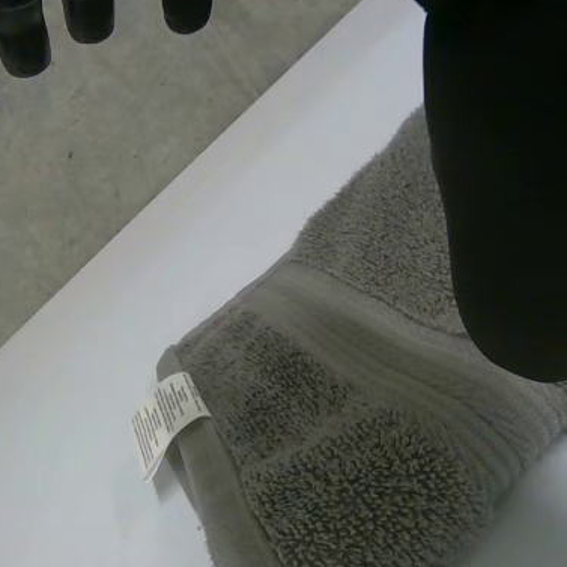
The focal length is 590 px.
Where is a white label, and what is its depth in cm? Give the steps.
Pixel: (178, 405)
Edge pixels: (137, 450), (194, 388)
Apparent size = √((194 - 137)² + (450 - 388)²) = 84 px
Real size ≈ 4.0 cm
Distance = focal length · real size / apparent size = 590 · 4.0 / 84 = 28.1 cm
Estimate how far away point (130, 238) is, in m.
0.633
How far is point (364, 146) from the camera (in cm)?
41.0
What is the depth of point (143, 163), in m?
0.680
